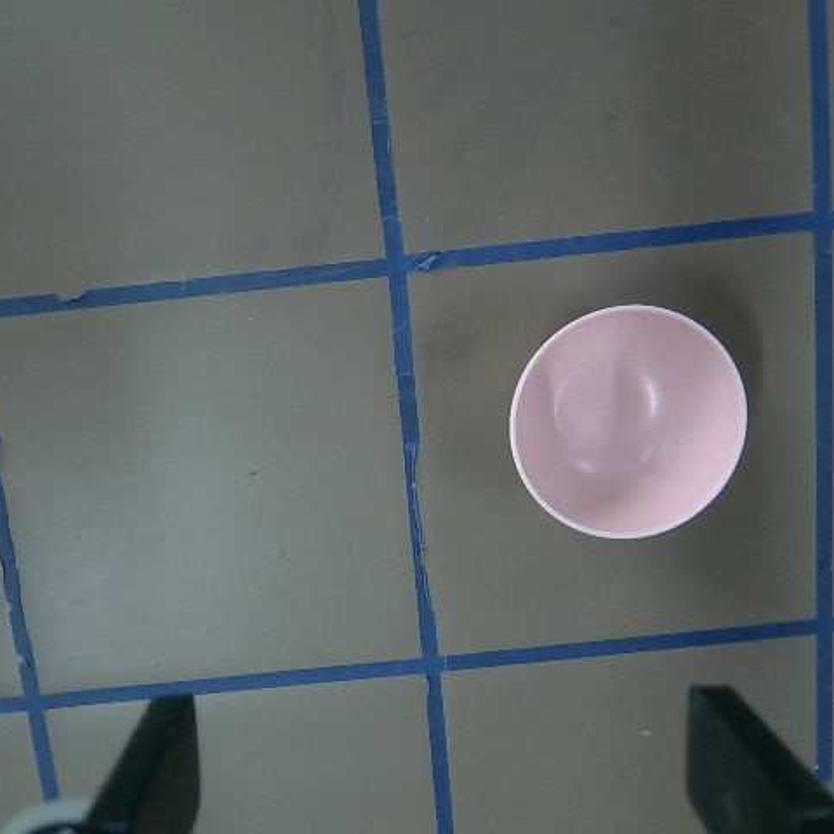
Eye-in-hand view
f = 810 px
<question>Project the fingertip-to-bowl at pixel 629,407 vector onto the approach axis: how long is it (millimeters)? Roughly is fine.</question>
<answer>297mm</answer>
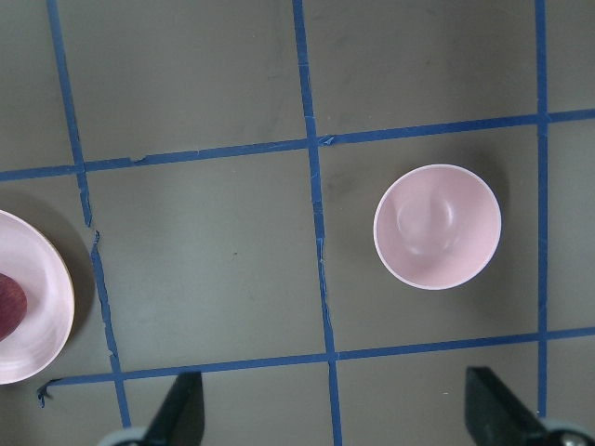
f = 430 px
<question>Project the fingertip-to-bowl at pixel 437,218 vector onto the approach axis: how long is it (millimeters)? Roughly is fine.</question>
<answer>294mm</answer>
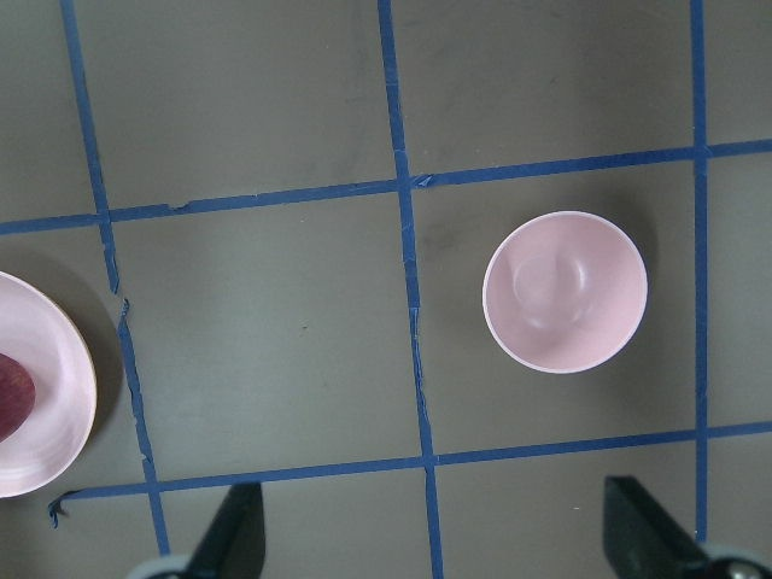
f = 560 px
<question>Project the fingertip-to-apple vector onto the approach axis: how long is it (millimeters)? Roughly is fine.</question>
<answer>270mm</answer>
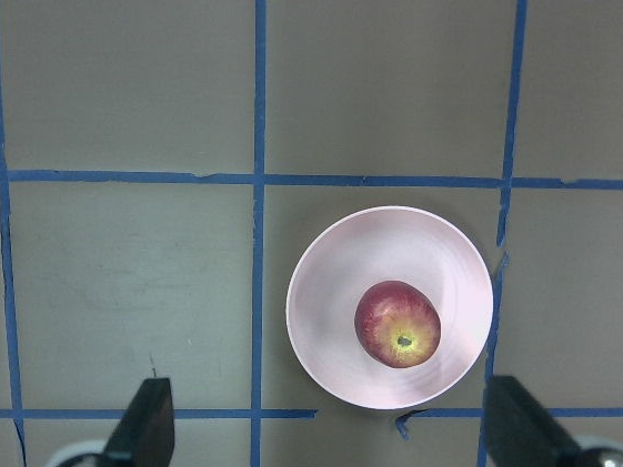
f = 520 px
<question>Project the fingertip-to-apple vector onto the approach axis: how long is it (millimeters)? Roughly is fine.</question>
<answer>273mm</answer>
